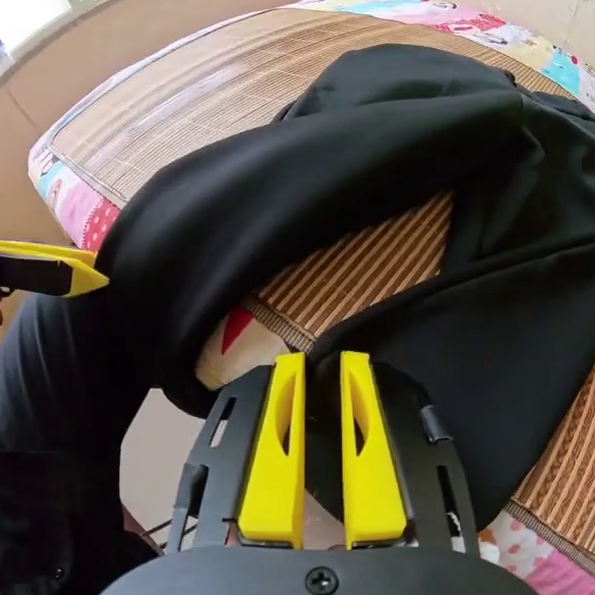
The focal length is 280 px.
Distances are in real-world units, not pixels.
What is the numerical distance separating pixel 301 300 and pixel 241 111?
12.59 inches

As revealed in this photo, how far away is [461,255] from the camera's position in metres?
0.197

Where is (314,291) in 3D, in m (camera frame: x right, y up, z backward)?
(0.012, 0.005, -0.208)

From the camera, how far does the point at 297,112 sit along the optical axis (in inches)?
11.39

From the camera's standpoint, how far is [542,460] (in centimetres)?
13.5

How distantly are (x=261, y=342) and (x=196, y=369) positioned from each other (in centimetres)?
6.1

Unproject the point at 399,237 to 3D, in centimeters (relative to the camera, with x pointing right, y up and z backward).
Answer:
(8.0, 5.0, -21.9)

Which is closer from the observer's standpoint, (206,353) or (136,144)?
(206,353)

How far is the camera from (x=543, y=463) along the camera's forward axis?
0.439ft

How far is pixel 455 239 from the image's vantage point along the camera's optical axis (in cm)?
20.5

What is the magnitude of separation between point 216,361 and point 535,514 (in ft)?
0.888

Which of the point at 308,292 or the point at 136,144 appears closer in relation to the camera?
the point at 308,292

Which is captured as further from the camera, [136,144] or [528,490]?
[136,144]

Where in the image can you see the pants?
(402,138)

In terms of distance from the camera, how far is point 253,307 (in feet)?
0.692

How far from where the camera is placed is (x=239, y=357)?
0.203m

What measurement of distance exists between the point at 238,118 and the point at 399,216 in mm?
271

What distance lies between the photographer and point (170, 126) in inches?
15.02
